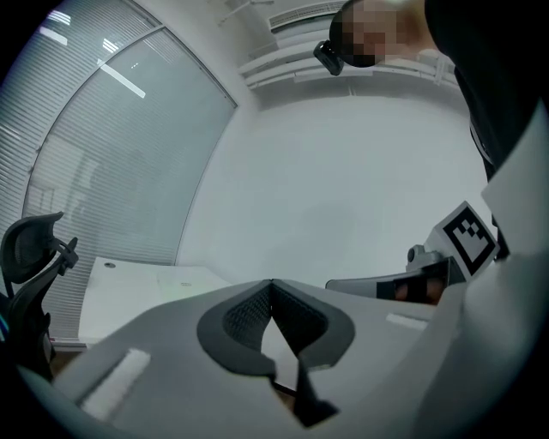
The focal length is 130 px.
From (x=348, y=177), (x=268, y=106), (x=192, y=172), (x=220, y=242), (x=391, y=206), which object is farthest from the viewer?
(x=268, y=106)

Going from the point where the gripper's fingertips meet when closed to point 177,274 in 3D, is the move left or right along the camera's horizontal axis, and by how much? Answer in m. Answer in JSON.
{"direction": "left", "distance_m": 0.632}

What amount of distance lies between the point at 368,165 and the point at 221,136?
1224mm

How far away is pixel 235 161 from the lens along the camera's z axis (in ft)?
4.055

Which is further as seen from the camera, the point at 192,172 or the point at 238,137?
the point at 238,137

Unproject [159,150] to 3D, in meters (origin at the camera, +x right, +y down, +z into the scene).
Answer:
(-0.746, -0.441, 0.636)

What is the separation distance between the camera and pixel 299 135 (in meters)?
1.008

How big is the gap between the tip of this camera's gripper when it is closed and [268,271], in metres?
0.790

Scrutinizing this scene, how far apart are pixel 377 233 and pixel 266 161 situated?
998mm

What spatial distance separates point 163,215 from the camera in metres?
0.736

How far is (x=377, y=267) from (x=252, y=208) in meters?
0.930

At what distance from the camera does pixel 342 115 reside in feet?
2.859

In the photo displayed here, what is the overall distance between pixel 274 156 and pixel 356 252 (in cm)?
96.3

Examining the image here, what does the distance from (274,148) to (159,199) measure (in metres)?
1.002

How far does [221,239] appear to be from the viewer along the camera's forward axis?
109.5 cm

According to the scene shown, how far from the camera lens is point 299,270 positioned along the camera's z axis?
2.458ft

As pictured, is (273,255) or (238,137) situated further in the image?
(238,137)

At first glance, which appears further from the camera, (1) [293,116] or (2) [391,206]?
(1) [293,116]

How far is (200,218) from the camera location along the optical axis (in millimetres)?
989

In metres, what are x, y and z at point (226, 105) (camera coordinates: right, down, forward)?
(-0.455, -1.113, 1.003)

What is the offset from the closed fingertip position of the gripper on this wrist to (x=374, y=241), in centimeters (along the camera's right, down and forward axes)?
(55.6, 8.2, 49.4)

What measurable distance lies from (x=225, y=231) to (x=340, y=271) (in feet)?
3.083

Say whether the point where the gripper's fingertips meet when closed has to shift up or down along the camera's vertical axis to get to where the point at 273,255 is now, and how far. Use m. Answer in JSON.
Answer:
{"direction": "down", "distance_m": 0.204}

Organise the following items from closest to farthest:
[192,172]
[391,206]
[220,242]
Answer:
1. [391,206]
2. [192,172]
3. [220,242]

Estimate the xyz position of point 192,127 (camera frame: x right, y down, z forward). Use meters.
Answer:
(-0.625, -0.701, 0.792)

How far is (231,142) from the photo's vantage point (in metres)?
1.141

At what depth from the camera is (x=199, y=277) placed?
0.777 meters
